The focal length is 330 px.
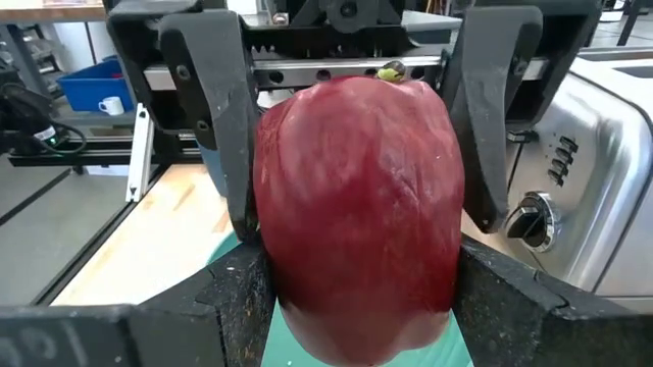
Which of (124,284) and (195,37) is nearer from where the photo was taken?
(195,37)

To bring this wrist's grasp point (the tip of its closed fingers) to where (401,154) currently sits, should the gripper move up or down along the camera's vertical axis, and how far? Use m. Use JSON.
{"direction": "up", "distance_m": 0.026}

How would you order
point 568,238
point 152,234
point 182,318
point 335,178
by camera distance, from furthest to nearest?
point 152,234
point 568,238
point 335,178
point 182,318

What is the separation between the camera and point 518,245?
0.341 meters

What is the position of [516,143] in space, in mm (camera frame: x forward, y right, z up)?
(342, 192, 44)

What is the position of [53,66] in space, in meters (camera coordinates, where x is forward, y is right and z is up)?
(2.725, -2.318, 0.990)

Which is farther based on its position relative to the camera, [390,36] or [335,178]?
[390,36]

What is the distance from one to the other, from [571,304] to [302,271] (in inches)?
2.20

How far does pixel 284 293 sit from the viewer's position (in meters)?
0.090

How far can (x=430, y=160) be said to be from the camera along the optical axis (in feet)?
0.260

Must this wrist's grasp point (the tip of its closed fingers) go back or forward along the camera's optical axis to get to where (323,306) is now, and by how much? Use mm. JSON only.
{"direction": "back", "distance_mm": 25}

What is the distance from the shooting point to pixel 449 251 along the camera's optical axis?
0.084m

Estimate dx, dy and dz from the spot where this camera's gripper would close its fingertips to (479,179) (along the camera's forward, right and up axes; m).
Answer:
(0.004, 0.040, 0.021)

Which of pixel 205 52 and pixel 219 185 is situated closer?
pixel 205 52

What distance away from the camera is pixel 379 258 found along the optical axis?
0.078m

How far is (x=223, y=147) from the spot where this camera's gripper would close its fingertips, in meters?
0.057

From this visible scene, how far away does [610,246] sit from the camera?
9.91 inches

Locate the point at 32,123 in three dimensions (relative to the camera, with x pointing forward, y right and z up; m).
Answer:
(0.567, -0.519, 0.107)

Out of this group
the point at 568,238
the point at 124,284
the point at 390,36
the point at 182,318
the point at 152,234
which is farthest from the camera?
the point at 152,234

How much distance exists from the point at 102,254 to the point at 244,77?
15.60 inches

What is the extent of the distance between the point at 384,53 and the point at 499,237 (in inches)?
12.65

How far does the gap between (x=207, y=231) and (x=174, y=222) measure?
5.7 centimetres

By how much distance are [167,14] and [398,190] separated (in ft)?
0.374

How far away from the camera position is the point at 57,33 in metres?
2.681

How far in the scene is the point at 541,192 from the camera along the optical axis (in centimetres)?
30.2

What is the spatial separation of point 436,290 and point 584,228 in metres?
0.243

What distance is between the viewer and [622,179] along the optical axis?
0.229m
